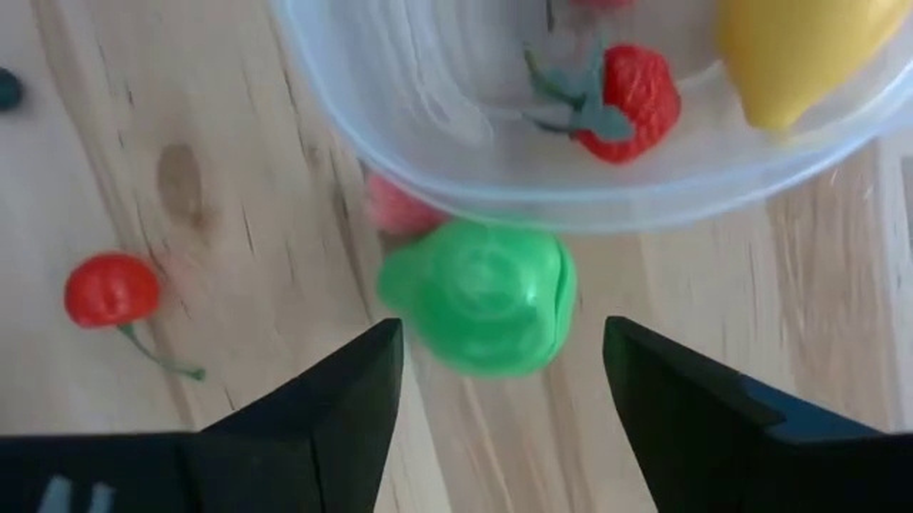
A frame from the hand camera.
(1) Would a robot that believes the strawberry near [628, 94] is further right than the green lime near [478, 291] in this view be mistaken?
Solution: no
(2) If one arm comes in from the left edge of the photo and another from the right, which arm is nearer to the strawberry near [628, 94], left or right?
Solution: right
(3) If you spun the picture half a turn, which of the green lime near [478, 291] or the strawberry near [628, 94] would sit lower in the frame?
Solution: the strawberry
